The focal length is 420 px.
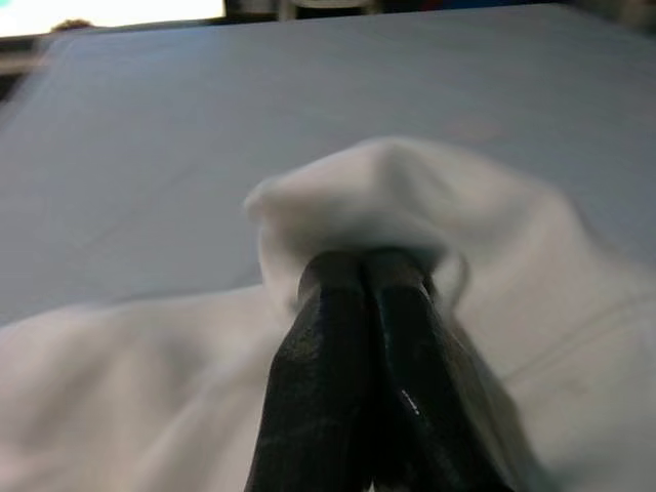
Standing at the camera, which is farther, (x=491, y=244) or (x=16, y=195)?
(x=16, y=195)

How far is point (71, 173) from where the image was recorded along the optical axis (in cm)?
28.6

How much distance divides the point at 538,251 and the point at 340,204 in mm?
47

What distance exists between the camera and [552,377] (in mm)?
82

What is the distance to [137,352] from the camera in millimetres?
107

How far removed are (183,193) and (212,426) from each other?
201mm

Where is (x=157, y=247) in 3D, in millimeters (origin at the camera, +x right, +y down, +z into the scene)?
(-92, 0, 224)

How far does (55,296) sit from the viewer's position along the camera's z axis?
0.195 metres

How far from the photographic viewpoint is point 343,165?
0.093 m

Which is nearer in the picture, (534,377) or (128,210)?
(534,377)

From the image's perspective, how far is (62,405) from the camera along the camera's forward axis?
0.100m

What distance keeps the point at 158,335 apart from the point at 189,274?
0.324ft

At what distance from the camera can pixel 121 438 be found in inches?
3.75

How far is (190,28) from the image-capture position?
77.7 centimetres

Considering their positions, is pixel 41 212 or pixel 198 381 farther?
pixel 41 212

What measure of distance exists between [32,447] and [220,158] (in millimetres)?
235

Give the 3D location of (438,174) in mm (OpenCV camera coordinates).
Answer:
(25, -16, 95)
